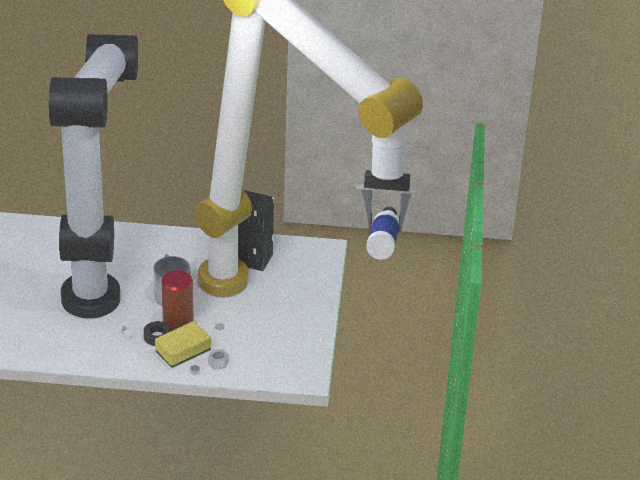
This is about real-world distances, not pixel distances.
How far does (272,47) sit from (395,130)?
285.1 centimetres

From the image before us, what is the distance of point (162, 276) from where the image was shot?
377.8 centimetres

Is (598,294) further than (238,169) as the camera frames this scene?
Yes

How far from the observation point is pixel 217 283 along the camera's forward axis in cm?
376.2

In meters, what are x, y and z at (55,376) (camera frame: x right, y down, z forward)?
(-0.548, 0.283, 3.578)

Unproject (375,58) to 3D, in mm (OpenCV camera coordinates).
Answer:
(157, -512, 4868)

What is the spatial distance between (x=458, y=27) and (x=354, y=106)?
0.40 metres

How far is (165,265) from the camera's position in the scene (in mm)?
3765

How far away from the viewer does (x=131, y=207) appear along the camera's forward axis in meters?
5.30

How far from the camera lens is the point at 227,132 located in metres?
3.51

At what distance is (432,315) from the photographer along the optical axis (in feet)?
16.25

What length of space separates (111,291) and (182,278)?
18.8cm

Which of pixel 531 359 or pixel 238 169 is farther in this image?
pixel 531 359

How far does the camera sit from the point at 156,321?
3.68 meters

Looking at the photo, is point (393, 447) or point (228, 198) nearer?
point (228, 198)

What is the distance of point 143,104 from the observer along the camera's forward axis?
5.74m

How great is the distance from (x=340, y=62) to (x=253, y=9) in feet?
0.63
